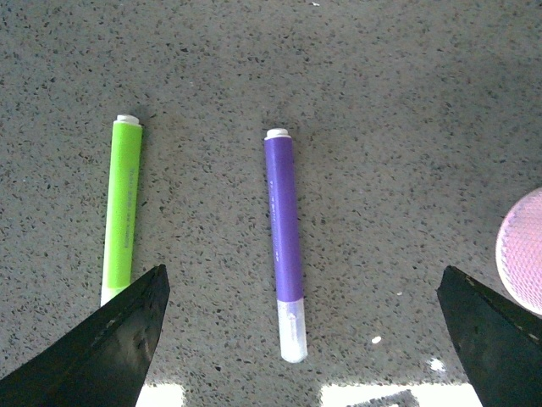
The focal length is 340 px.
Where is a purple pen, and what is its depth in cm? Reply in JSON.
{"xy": [279, 154], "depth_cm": 19.1}
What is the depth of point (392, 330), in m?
0.206
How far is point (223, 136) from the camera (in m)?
0.203
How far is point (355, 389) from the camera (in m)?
0.207
